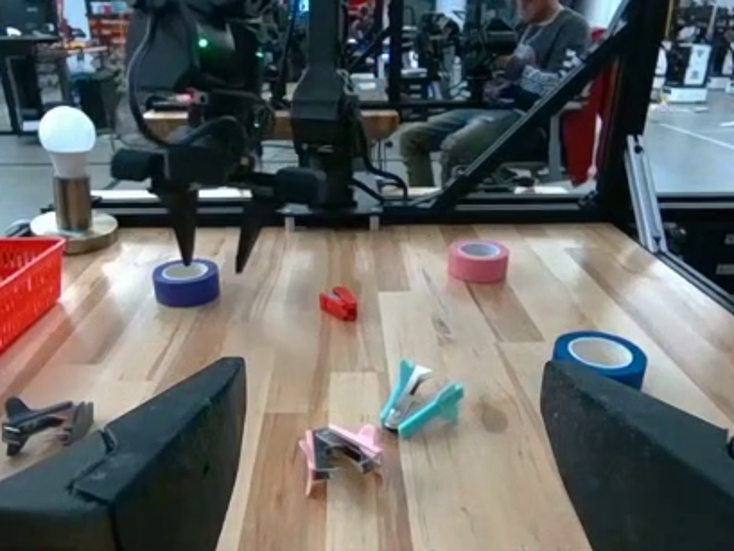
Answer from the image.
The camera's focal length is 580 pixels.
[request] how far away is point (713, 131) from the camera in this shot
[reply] About 146.2 inches.
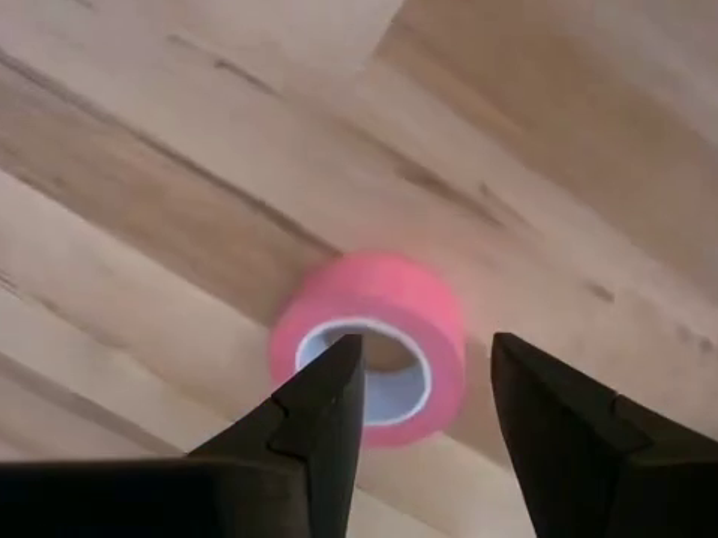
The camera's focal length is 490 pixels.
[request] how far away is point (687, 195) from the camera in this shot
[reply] About 4.9 inches.
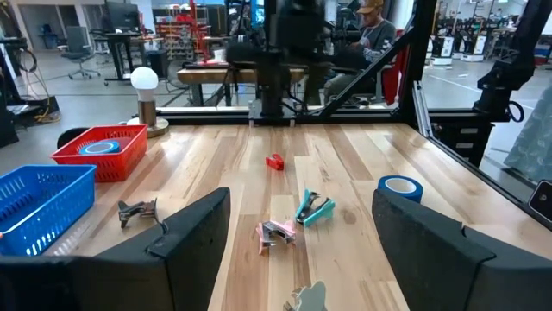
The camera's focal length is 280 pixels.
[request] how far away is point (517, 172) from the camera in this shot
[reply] About 80.8 inches.
